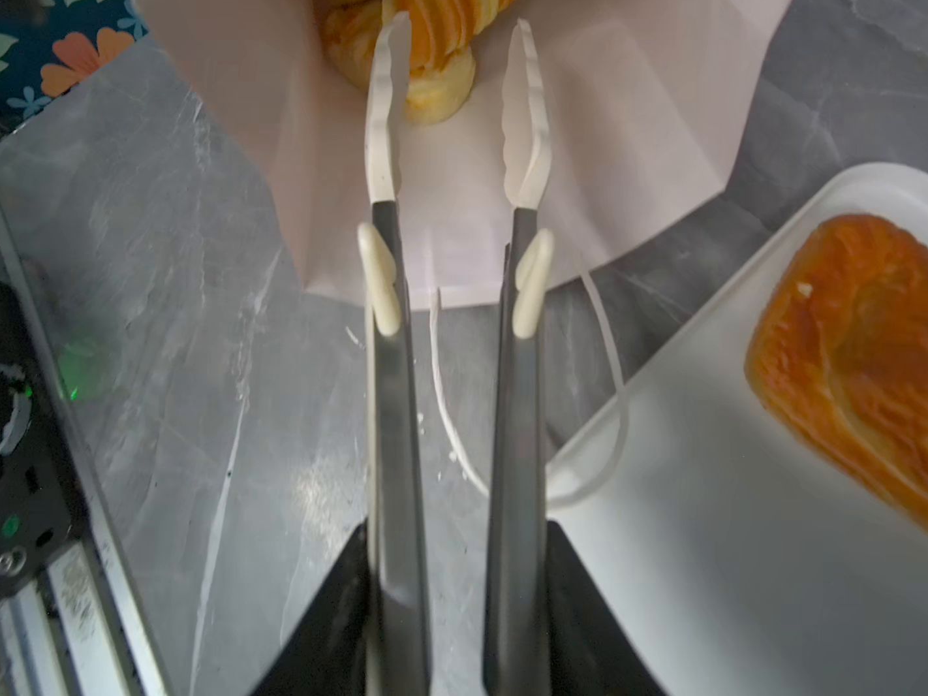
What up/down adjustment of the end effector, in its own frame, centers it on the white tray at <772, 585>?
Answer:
down: 11.3 cm
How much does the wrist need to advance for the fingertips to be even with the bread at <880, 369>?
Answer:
8.3 cm
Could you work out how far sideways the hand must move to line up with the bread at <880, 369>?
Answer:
right: 17.5 cm
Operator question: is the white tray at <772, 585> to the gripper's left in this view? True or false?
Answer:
false
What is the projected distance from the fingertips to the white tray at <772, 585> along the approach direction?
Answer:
5.9 cm
